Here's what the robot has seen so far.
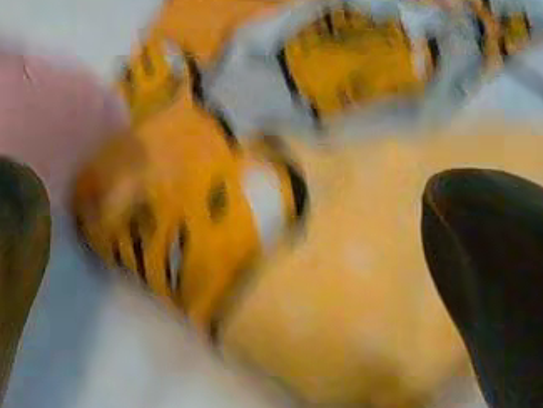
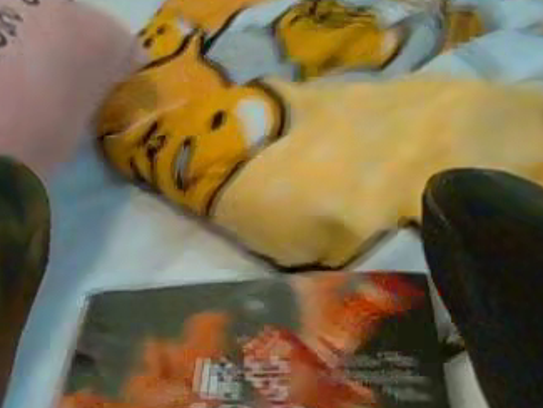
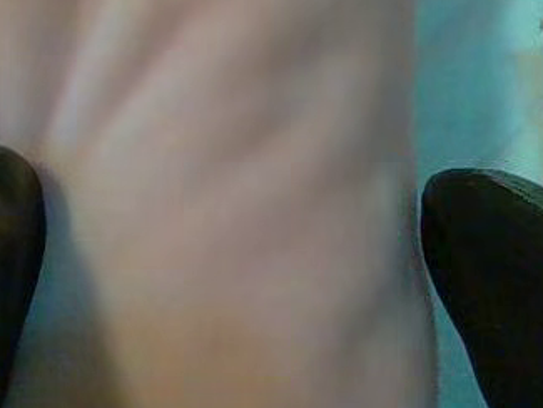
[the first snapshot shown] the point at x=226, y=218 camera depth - 11 inches.
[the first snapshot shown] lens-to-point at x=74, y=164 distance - 11 inches.
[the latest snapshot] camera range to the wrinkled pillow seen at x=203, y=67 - 4 inches.
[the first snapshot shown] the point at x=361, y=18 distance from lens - 18 inches.
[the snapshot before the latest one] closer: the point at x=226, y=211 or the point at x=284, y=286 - The point at x=284, y=286.
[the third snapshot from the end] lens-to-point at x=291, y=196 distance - 11 inches.
